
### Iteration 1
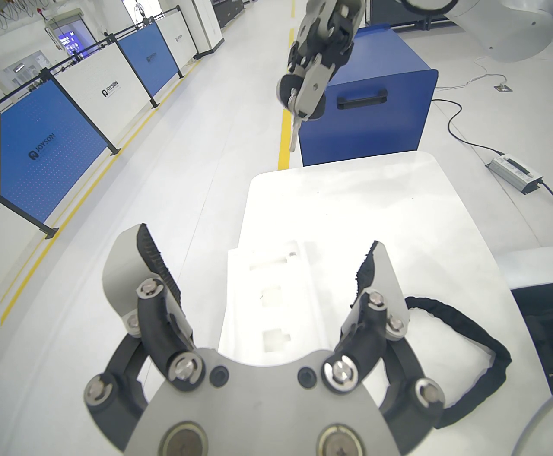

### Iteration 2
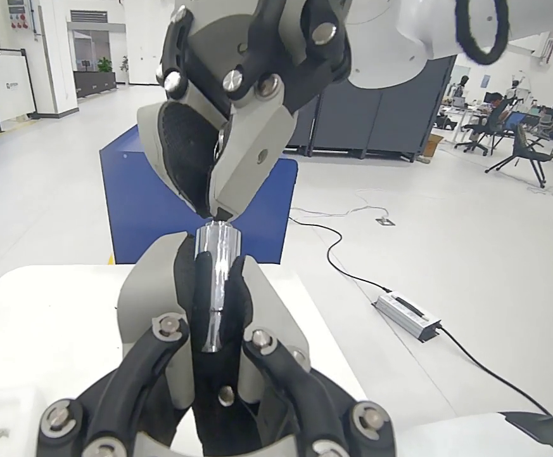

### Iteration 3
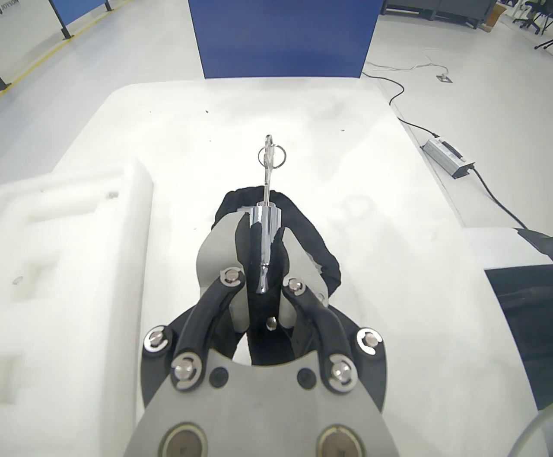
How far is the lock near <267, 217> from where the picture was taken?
0.4 feet
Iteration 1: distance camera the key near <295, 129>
0.8 feet
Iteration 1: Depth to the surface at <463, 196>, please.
3.7 feet
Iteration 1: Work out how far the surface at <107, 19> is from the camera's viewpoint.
12.0 feet
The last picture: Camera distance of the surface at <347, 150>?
1.1 feet
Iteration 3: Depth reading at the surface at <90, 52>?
7.2 feet
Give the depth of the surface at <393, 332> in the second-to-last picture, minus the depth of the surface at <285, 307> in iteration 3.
4.4 feet
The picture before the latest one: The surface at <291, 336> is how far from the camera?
0.3 feet
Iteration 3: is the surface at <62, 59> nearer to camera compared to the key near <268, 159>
No
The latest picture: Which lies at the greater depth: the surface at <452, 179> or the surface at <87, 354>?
The surface at <452, 179>
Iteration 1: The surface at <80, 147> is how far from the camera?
8.2 feet
